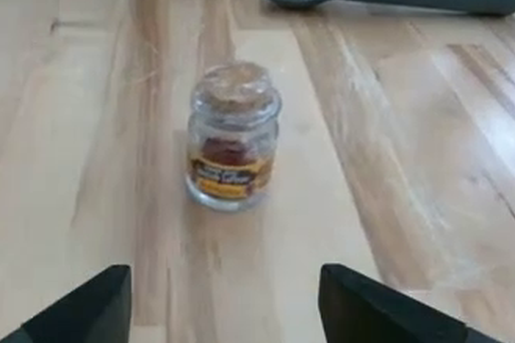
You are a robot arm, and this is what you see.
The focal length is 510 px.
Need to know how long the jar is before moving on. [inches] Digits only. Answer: 2.6
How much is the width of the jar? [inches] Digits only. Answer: 1.6
